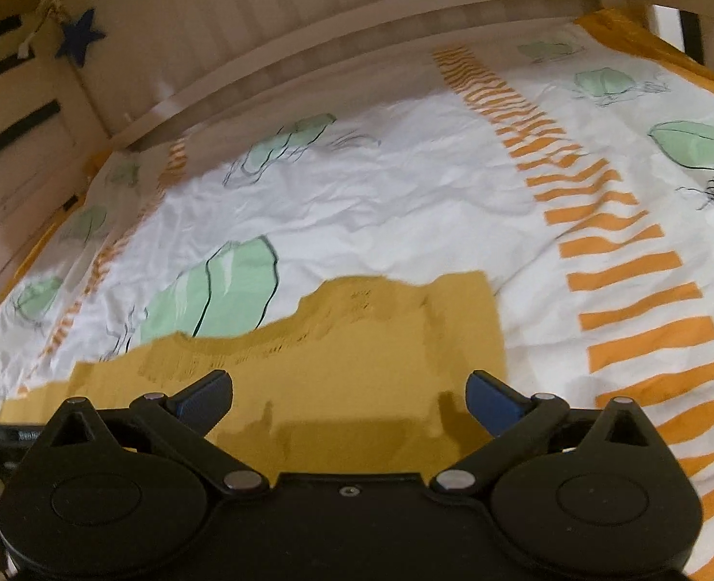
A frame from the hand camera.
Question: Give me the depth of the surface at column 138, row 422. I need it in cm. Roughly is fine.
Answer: about 7 centimeters

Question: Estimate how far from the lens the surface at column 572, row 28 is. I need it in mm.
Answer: about 570 millimeters

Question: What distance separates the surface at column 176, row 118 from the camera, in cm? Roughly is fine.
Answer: about 100 centimeters

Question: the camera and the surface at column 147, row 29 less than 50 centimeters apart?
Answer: no

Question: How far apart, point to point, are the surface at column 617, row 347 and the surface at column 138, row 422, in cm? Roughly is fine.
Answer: about 22 centimeters

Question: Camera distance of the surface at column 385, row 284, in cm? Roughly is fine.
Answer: about 27 centimeters

